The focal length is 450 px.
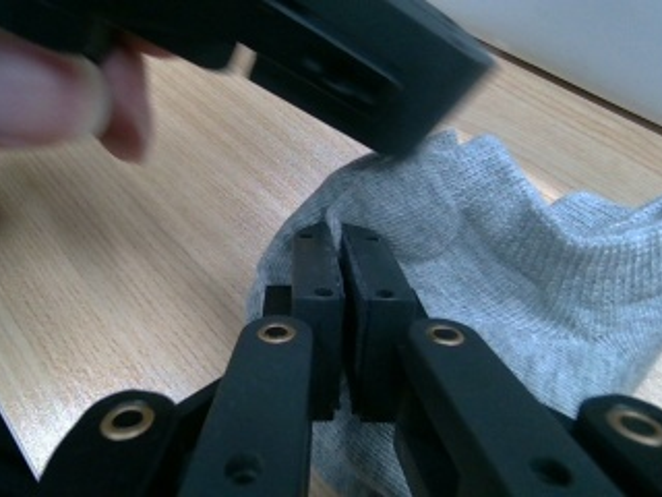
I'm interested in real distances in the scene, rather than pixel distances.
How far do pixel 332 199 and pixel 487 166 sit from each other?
0.032 metres

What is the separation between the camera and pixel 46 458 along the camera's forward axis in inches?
3.90

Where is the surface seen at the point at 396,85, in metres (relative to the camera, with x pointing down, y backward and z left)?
(-0.026, -0.074, -0.010)

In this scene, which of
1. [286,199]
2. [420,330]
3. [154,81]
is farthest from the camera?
[154,81]

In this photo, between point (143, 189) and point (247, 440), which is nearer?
point (247, 440)

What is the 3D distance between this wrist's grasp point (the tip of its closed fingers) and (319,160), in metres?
0.052

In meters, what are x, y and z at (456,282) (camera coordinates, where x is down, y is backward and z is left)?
(0.007, -0.097, -0.026)

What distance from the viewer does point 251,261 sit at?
12.8cm

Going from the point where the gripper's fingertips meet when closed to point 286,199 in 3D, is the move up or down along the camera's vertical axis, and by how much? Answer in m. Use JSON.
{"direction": "up", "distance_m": 0.022}

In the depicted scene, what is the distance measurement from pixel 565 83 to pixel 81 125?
0.167 m

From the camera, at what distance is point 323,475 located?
8.3 centimetres

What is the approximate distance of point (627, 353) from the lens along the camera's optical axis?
94 millimetres

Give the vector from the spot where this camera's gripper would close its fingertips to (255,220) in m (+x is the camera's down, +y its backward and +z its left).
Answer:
(-0.015, -0.024, 0.023)

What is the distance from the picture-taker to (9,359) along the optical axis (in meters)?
0.111

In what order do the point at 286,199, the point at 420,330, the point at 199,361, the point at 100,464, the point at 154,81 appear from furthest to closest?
the point at 154,81 > the point at 286,199 > the point at 199,361 > the point at 420,330 > the point at 100,464

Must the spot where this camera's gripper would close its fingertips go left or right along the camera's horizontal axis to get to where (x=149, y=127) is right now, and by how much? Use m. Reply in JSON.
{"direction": "left", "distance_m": 0.041}

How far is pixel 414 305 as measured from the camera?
0.247 ft

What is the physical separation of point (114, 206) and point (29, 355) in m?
0.050

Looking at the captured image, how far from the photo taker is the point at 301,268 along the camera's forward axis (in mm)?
84

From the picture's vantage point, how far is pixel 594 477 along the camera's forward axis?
4.7 centimetres

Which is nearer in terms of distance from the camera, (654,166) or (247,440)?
(247,440)

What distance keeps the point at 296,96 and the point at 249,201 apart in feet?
0.223

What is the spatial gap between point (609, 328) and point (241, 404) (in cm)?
7.8

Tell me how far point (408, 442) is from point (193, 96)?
145 mm

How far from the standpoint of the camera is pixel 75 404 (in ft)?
0.346

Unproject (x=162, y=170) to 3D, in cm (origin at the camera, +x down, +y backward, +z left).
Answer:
(-2.6, -14.7, 5.7)

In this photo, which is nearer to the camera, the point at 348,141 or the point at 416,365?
the point at 416,365
